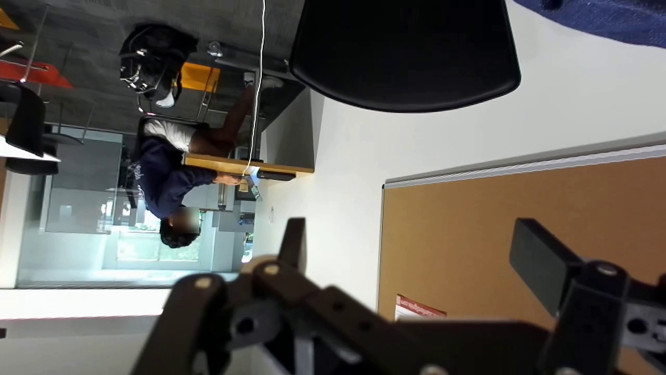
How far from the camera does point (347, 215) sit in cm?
181.1

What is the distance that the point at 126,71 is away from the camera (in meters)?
2.16

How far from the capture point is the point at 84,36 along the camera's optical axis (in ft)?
7.71

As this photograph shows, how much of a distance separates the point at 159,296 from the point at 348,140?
419.9 centimetres

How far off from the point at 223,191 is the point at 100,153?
291.0 cm

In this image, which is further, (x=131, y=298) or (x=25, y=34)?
(x=131, y=298)

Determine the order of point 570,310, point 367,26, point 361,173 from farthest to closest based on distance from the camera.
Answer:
point 361,173, point 367,26, point 570,310

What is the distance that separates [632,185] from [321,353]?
30.14 inches

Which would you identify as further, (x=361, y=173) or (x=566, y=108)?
(x=361, y=173)

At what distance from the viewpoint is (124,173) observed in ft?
17.46

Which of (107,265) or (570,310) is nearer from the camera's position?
(570,310)

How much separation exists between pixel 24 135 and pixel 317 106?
1.63 m

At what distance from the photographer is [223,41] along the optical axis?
7.473ft

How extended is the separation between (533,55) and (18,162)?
160.67 inches

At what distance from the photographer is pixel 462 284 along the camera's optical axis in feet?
3.40

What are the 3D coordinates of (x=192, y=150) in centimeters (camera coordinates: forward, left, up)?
(256.1, 96.3, 25.4)

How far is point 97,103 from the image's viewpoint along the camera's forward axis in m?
3.86

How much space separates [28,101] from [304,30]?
7.203ft

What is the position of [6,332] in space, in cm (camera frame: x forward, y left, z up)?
(325.5, 280.6, -122.0)

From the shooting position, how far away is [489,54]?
2.479ft

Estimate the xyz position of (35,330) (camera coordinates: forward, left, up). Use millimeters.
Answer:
(3335, 2623, -1237)

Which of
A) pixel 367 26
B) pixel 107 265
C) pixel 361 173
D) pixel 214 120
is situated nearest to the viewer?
pixel 367 26

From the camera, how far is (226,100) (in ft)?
11.06
